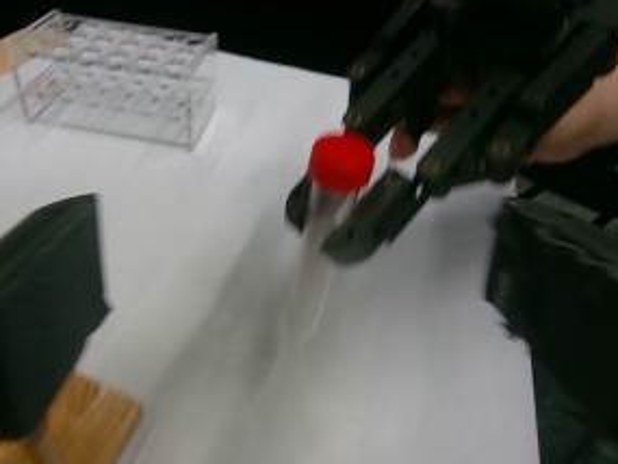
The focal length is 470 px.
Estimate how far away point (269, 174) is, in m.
0.39
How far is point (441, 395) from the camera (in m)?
0.25
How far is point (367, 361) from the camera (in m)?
0.27
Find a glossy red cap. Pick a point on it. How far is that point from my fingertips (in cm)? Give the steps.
Where the fingertips would meet: pixel (291, 235), depth: about 11.4 cm
Glossy red cap: pixel (341, 159), depth: about 15.5 cm
Forward = object depth - fingertip depth = 15.5 - 11.4 = 4.1 cm
Right of the fingertips: about 2.0 cm
Down from the fingertips: about -2.2 cm
Total distance = sqrt(forward^2 + right^2 + down^2) = sqrt(4.1^2 + 2.0^2 + (-2.2)^2) = 5.1 cm
